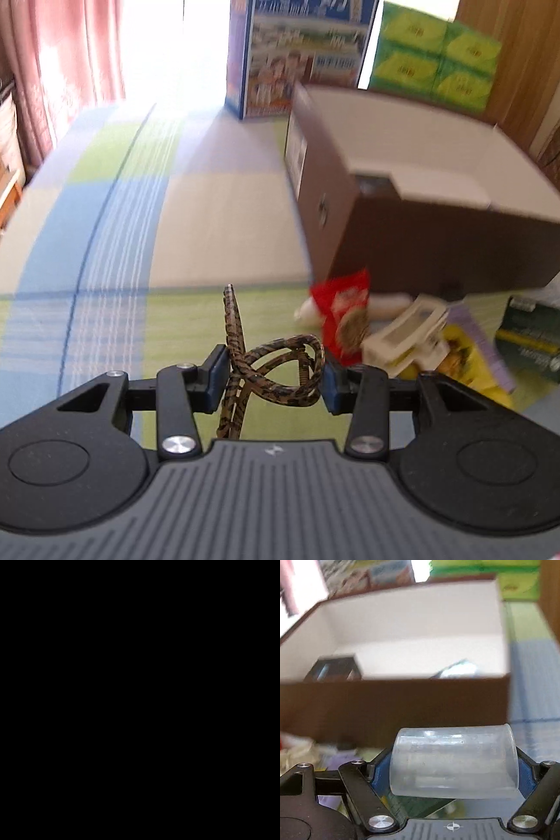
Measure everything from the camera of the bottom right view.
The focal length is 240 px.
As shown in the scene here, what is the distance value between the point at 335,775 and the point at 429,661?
32.8 centimetres

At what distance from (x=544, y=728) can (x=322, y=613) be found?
0.440 meters

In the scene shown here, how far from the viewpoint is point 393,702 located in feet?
0.734

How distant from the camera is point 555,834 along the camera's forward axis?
0.152 ft

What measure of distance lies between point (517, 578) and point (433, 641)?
0.241 meters

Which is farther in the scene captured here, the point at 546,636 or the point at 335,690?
the point at 546,636

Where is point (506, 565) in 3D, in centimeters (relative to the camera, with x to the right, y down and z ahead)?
(17.8, -28.8, 44.4)

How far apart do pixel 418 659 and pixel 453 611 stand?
0.333 feet

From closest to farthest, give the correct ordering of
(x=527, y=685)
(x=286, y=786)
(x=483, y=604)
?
(x=286, y=786) → (x=527, y=685) → (x=483, y=604)

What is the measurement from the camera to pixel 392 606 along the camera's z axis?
0.415 meters

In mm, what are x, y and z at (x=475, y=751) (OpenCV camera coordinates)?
(27, 25, 117)

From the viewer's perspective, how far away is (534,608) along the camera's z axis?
0.463 meters

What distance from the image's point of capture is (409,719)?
9.45 inches

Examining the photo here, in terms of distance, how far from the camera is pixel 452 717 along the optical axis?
0.225m

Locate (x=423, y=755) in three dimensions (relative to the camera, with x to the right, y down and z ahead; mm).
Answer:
(1, 27, 118)

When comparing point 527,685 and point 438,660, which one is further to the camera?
point 438,660

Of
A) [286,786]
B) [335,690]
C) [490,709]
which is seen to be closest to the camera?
[286,786]

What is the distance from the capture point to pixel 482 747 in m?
0.117

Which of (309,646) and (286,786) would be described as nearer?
(286,786)

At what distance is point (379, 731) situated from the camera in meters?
0.268

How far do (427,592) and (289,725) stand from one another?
29.8cm

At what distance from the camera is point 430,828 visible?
0.056 m

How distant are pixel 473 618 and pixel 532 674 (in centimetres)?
14.4
